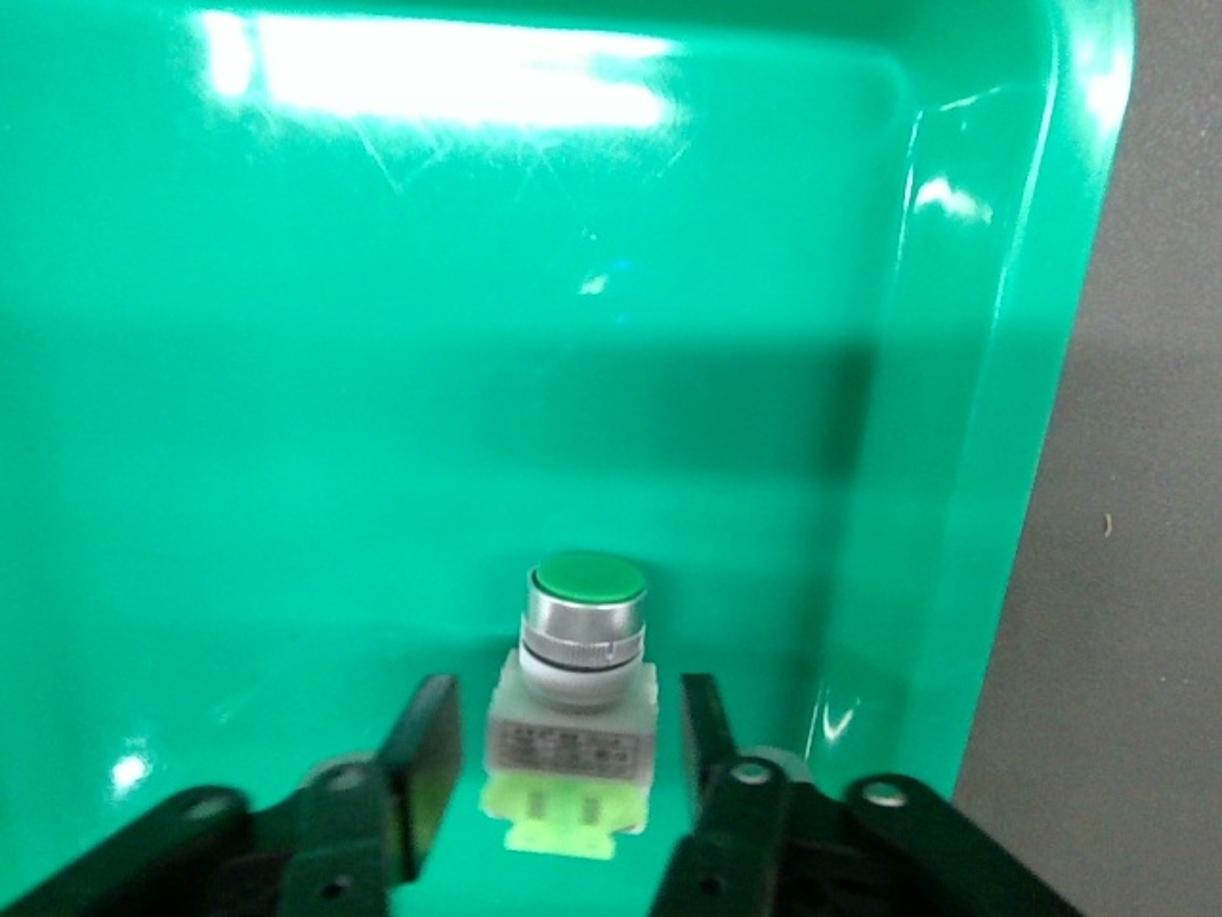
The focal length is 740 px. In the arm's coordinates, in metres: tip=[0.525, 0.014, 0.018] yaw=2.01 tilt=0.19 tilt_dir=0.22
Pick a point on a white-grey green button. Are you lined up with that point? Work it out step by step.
White-grey green button: at (573, 715)
Spot straight below the gripper: (570, 746)
Error right in the image ≈ 0.002 m
Error up in the image ≈ 0.013 m
Image right, in the arm's axes = (cos(yaw), sin(yaw)) = (cos(2.01), sin(2.01)) = (-0.425, 0.905)
Image up, in the arm's axes = (-sin(yaw), cos(yaw)) = (-0.905, -0.425)
Move = error right × image right + error up × image up = 0.002 × (-0.425, 0.905) + 0.013 × (-0.905, -0.425) = (-0.013, -0.004) m
New position = tip + move = (0.525, 0.014) + (-0.013, -0.004) = (0.512, 0.010) m
Length of the move = √((-0.013)² + (-0.004)²) = 0.014 m
Lined up (within 0.02 m)? 0.014 < 0.02, so yes
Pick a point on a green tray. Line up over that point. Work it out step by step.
Green tray: at (382, 287)
Spot straight below the gripper: (570, 746)
Error right in the image ≈ -0.038 m
Error up in the image ≈ 0.100 m
Image right, in the arm's axes = (cos(yaw), sin(yaw)) = (cos(2.01), sin(2.01)) = (-0.425, 0.905)
Image up, in the arm's axes = (-sin(yaw), cos(yaw)) = (-0.905, -0.425)
Move = error right × image right + error up × image up = -0.038 × (-0.425, 0.905) + 0.100 × (-0.905, -0.425) = (-0.074, -0.077) m
New position = tip + move = (0.525, 0.014) + (-0.074, -0.077) = (0.451, -0.063) m
Length of the move = √((-0.074)² + (-0.077)²) = 0.107 m
Lined up before moving (within 0.02 m)? 0.107 ≥ 0.02, so no
